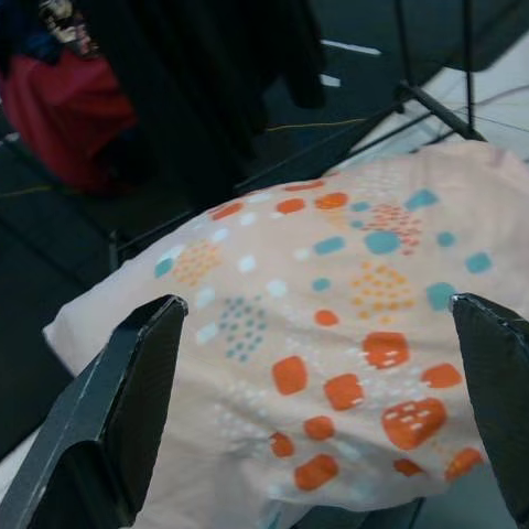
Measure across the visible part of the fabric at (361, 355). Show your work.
True size ~ 34.0 cm
Opposite edges: (291, 184), (419, 495)
Apparent size = sqrt((419 - 291)**2 + (495 - 184)**2) = 336 px
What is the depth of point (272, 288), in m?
0.43
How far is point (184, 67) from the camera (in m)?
0.65
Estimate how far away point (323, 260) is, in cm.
43.5
